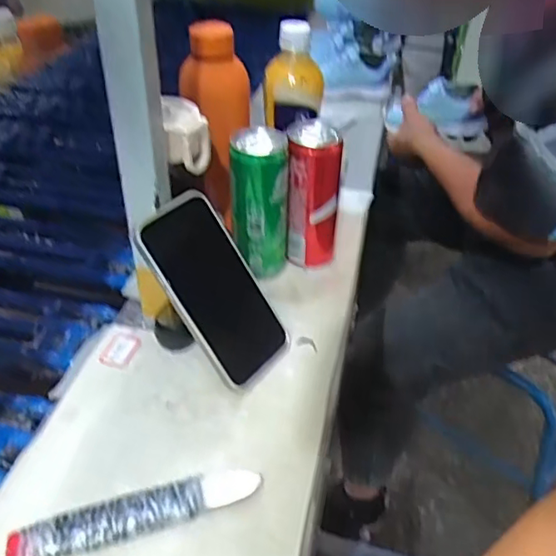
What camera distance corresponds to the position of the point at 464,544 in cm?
113.6

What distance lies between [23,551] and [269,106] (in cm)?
45.6

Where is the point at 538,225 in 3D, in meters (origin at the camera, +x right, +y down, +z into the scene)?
(0.312, -0.062, 0.686)

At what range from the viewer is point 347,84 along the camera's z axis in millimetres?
1025

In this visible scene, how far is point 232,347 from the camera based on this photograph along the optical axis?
0.486 meters

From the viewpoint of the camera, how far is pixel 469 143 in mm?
952

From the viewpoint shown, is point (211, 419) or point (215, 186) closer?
point (211, 419)

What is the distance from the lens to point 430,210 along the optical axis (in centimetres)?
112.8

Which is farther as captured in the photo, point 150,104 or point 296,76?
point 296,76

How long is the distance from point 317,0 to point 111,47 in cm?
93.5

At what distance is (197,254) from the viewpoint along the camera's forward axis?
485mm

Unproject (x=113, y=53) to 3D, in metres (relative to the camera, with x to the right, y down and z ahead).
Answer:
(-0.116, -0.158, 0.402)

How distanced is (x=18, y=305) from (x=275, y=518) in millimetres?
418

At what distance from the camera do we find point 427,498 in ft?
3.918

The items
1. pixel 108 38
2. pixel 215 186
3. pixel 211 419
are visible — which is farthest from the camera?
pixel 215 186

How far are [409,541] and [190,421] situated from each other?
857mm

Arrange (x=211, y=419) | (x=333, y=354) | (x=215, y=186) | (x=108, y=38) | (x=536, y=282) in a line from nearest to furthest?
(x=108, y=38) → (x=211, y=419) → (x=333, y=354) → (x=215, y=186) → (x=536, y=282)

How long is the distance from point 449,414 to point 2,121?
119.1 centimetres

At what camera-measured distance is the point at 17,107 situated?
1104 mm

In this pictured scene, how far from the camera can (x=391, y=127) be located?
97.0cm

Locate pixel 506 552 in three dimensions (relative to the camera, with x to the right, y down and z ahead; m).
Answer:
(0.135, 0.162, 0.337)

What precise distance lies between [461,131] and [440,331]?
0.354 meters

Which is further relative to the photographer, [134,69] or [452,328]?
[452,328]
